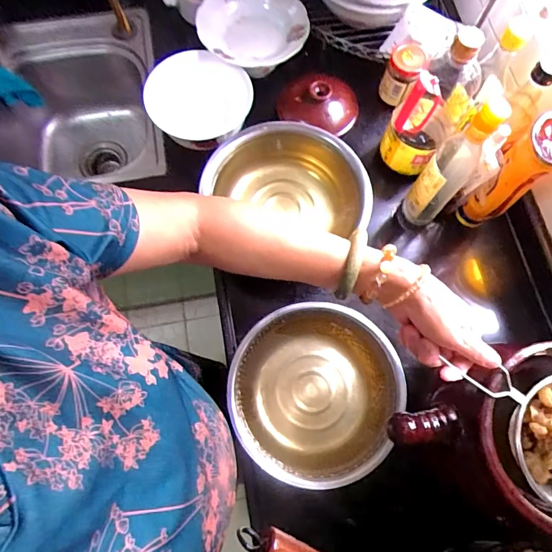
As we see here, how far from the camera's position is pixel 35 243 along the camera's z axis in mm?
234

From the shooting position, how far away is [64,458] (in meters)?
0.221

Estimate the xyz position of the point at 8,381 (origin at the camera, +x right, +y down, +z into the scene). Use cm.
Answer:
(-14.1, 5.5, 20.9)

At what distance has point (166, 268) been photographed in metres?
1.122

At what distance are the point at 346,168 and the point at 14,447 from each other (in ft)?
1.941

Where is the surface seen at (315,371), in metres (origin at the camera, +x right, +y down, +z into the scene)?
(0.062, 0.149, 0.616)

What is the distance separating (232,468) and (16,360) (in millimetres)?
281

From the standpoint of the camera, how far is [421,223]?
27.46 inches

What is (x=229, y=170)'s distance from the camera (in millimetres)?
682

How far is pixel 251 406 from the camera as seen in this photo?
0.587 m

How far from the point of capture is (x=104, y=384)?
24.4 cm

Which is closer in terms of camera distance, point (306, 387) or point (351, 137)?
point (306, 387)

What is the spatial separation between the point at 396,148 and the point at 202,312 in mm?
1100

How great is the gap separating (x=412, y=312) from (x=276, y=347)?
26.1 centimetres

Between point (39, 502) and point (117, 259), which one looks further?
point (117, 259)

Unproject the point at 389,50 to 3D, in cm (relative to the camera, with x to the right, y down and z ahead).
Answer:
(21.4, -42.3, 74.7)

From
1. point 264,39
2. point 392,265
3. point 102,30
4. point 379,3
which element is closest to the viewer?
point 392,265

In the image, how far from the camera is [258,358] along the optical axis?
0.601m

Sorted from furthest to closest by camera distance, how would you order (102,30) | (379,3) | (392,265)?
(102,30)
(379,3)
(392,265)

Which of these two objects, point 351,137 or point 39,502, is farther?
point 351,137

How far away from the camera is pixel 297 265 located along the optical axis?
0.401 metres

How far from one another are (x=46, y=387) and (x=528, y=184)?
609 mm

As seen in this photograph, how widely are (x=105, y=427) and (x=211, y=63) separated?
2.216 feet
